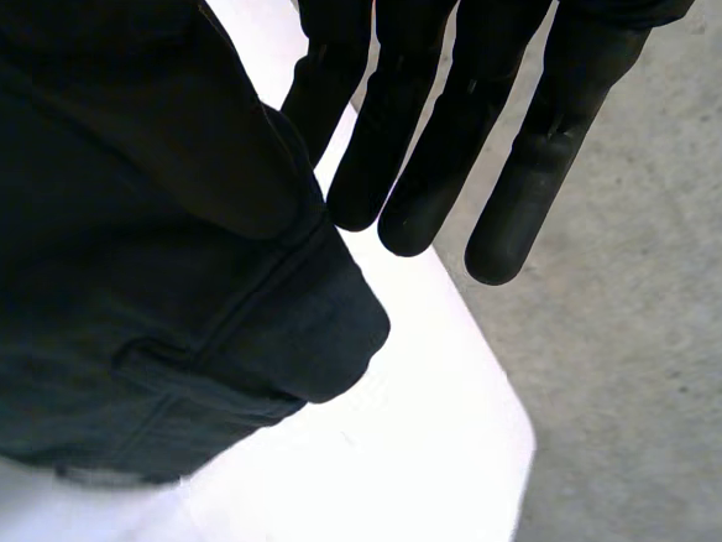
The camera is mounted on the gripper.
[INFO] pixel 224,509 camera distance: 31 cm.
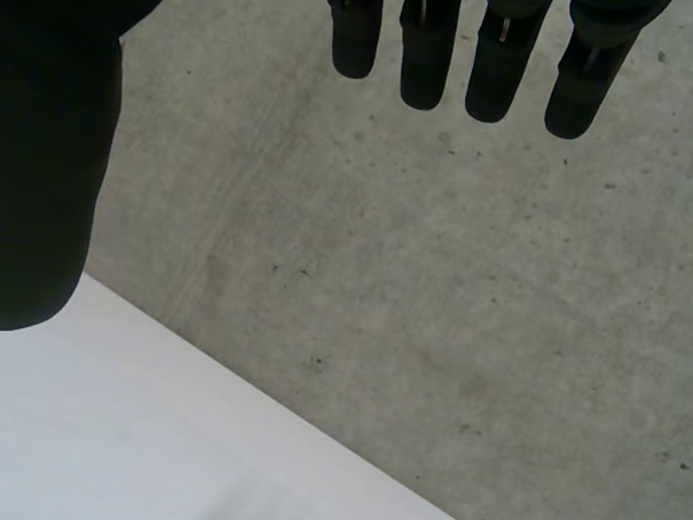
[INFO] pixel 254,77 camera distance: 70 cm.
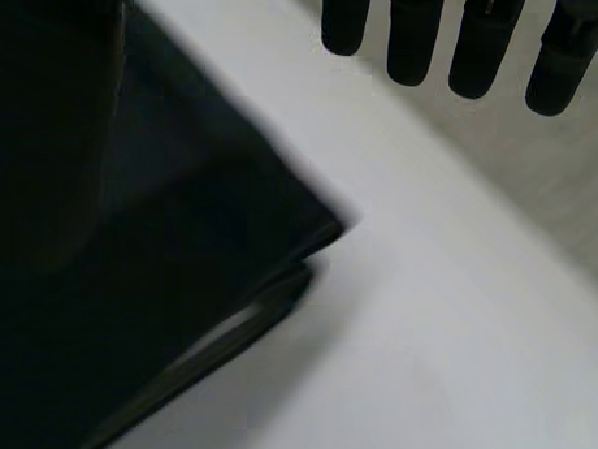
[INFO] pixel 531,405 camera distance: 33 cm.
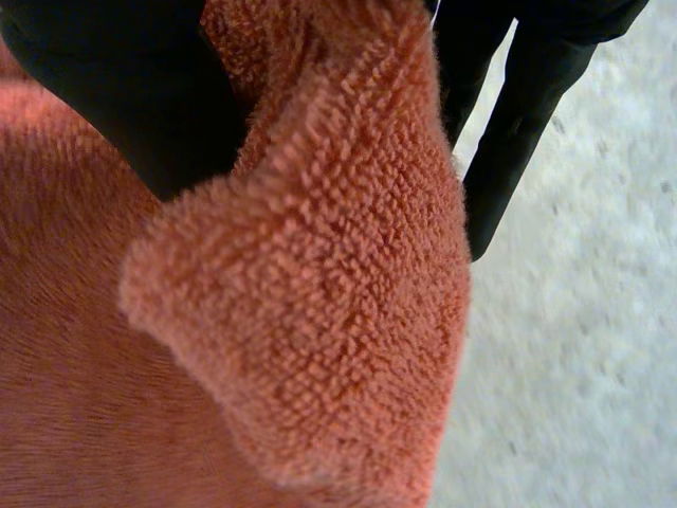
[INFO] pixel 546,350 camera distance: 49 cm.
